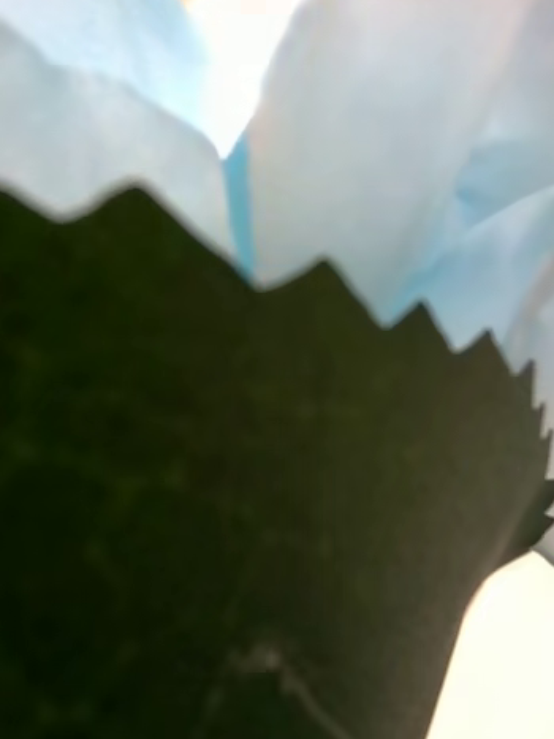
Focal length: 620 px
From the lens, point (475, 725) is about 39cm away.
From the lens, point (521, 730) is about 37cm away.
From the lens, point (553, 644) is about 39cm away.
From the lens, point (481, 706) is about 40cm away.
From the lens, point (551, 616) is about 40cm away.
